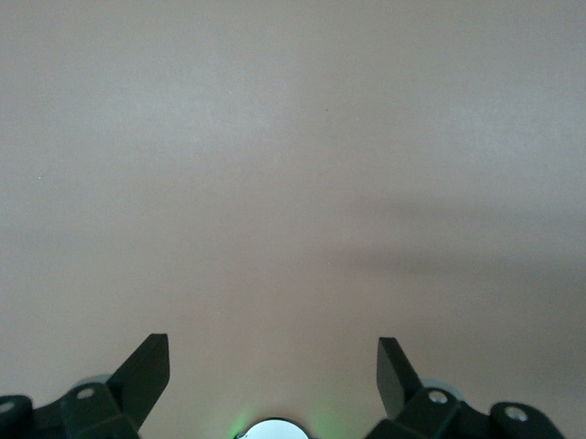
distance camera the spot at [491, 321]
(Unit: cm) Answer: The spot at [491, 321] sits about 65.7 centimeters away.
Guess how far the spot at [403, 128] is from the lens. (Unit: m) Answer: About 0.609 meters from the camera.
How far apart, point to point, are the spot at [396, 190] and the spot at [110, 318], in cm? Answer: The distance is about 59.3 centimeters.
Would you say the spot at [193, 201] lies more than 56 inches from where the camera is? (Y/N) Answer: N
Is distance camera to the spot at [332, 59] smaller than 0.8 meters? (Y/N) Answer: Y
